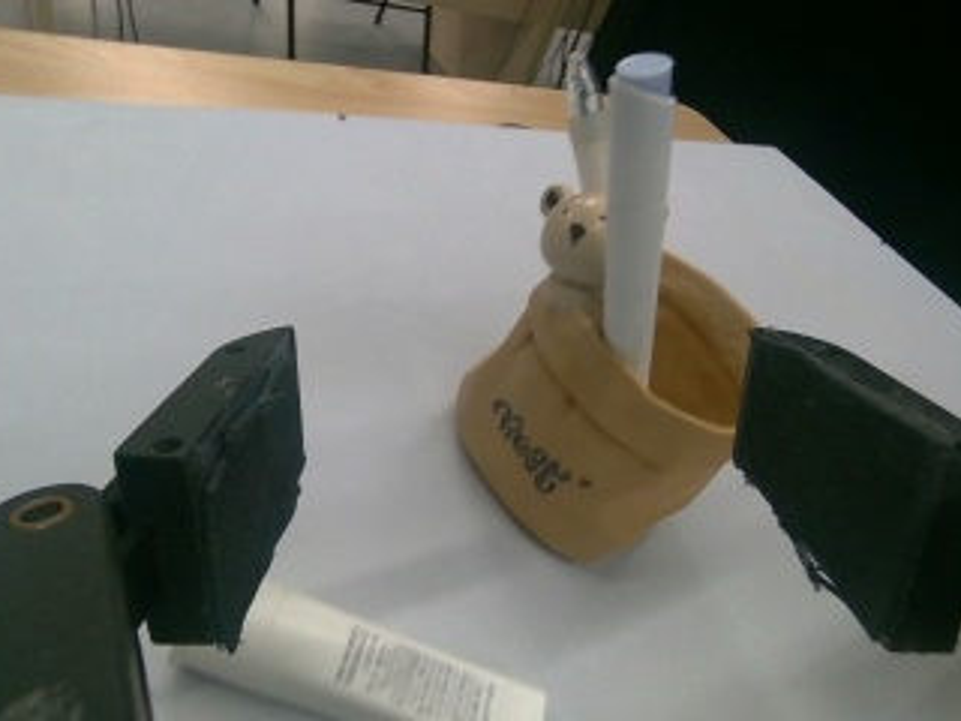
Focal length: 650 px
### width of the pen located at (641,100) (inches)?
Approximately 0.5 in.

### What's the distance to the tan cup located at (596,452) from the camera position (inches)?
Approximately 7.1 in.

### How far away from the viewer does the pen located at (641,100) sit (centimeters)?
Approximately 12.2 cm.

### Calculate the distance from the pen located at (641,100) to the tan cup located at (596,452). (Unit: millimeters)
Approximately 94 mm.

